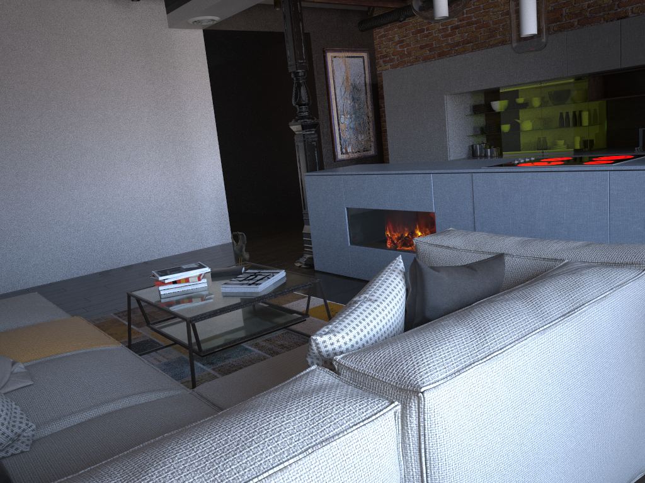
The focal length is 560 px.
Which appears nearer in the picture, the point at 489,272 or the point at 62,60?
the point at 489,272

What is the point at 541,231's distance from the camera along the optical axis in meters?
3.03

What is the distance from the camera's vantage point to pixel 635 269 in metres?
1.65

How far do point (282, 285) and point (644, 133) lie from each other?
14.1ft

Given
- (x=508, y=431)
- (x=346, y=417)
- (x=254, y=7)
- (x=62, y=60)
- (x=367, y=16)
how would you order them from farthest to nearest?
(x=367, y=16), (x=254, y=7), (x=62, y=60), (x=508, y=431), (x=346, y=417)

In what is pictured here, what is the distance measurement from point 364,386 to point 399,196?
2.75 metres

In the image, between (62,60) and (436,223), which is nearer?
(436,223)

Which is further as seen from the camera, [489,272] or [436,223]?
[436,223]

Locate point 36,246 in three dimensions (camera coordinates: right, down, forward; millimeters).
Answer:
(-2735, 17, 5349)

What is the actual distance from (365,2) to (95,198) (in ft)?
12.8

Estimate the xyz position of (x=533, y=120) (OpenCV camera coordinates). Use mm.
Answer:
(2177, -1286, 5754)

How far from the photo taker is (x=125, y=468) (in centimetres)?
88

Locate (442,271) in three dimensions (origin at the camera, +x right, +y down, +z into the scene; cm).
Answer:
(33, 7, 153)

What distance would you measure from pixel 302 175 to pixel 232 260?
1254 millimetres

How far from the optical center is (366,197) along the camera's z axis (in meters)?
4.07

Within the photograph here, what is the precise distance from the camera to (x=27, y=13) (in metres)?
5.13

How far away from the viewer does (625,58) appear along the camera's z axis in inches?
183

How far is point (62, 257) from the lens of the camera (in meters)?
5.50

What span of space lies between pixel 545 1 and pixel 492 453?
2.66 m

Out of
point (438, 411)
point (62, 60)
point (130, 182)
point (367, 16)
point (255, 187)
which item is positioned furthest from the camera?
point (255, 187)

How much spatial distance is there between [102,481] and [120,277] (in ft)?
15.7

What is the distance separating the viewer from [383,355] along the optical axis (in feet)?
3.88

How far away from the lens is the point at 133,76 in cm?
577
